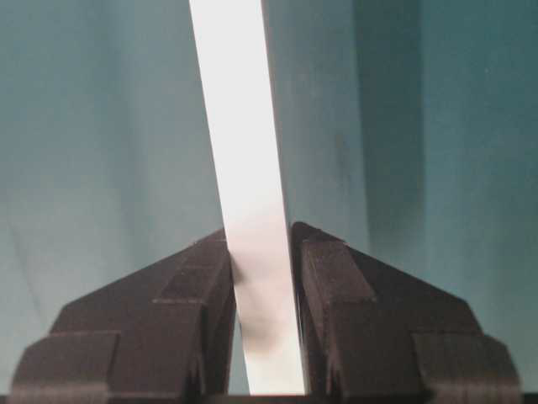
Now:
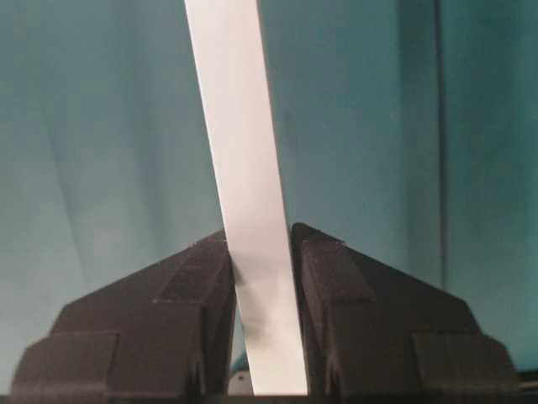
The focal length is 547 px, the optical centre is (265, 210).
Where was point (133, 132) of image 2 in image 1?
[110, 159]
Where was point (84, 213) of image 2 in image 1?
[45, 270]
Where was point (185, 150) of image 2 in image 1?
[188, 186]
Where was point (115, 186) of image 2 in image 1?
[87, 235]
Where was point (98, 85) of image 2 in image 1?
[56, 89]
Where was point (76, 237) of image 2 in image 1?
[35, 302]
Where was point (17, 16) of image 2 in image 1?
out of view
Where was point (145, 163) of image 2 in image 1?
[129, 204]
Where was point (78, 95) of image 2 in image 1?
[27, 104]
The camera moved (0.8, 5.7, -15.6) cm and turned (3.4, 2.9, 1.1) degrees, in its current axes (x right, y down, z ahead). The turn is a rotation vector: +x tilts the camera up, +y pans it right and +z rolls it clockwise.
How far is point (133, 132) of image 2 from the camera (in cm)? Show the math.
In image 1: (110, 159)
Lens distortion: small
With the camera's turn undone = (110, 159) rotated by (-3.4, -2.9, -1.1) degrees = (80, 194)
Shift in y = 194 - 132 = 62 px
Pixels from centre = 194 - 210 = -16 px
Depth = (focal length · move down - pixels from centre · move ahead) / shift = (547 · 5.7 - (-16) · (-15.6)) / 62 = (3117.9 - 249.6) / 62 = 2868.3 / 62 = 46.3 cm
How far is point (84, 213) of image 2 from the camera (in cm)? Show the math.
In image 1: (45, 270)
Lens distortion: small
With the camera's turn undone = (45, 270) rotated by (-3.4, -2.9, -1.1) degrees = (12, 309)
Shift in y = 309 - 213 = 96 px
Pixels from centre = 309 - 210 = 99 px
Depth = (focal length · move down - pixels from centre · move ahead) / shift = (547 · 5.7 - 99 · (-15.6)) / 96 = (3117.9 - (-1544.4)) / 96 = 4662.3 / 96 = 48.6 cm
